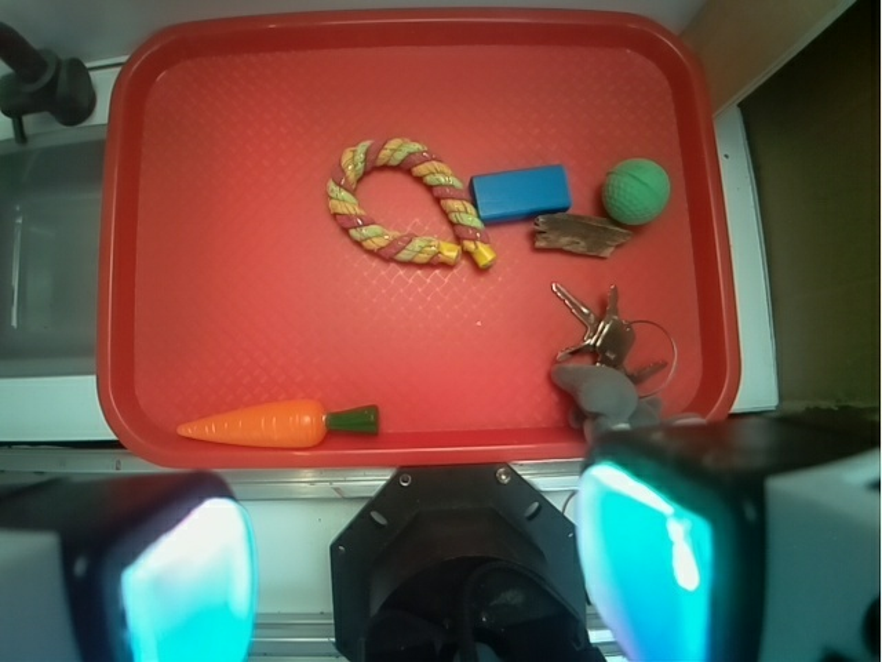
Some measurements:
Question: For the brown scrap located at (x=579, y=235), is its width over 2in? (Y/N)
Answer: N

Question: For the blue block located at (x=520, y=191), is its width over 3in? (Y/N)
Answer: N

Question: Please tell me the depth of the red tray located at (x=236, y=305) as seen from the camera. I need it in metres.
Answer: 0.288m

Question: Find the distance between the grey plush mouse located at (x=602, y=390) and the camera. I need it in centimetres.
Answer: 25.3cm

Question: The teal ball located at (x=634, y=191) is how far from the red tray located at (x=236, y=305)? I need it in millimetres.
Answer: 259mm

